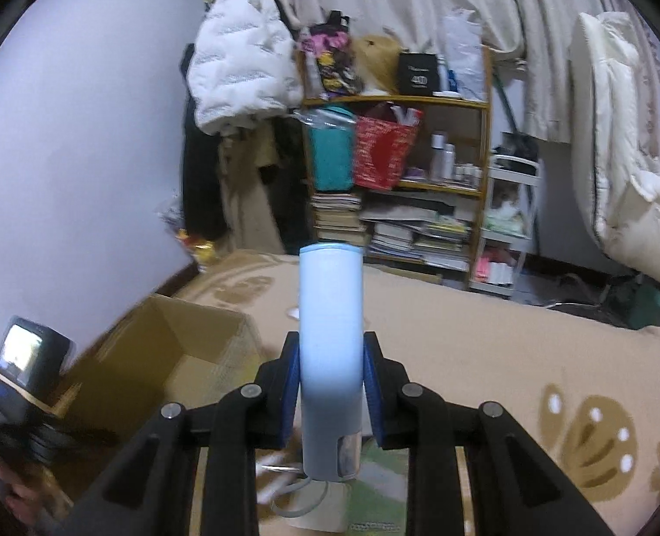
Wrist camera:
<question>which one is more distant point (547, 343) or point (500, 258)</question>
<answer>point (500, 258)</answer>
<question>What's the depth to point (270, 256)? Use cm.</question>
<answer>58.4 cm</answer>
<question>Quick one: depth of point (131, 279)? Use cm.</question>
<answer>96.8 cm</answer>
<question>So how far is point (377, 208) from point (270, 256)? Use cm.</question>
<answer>62.1 cm</answer>
